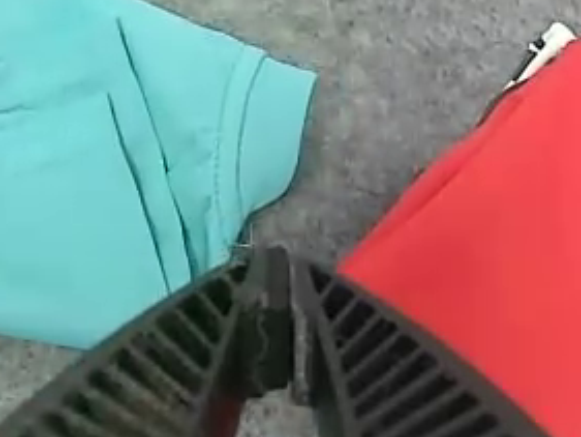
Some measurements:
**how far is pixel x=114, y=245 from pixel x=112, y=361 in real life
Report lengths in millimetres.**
216 millimetres

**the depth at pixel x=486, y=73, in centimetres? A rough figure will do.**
39 centimetres

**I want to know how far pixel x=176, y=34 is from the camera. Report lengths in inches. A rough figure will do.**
13 inches

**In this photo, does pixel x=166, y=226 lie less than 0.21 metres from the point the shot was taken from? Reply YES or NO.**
NO

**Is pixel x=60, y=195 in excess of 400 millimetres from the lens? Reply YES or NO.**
NO

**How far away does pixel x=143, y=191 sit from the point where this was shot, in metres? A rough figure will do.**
0.33 metres

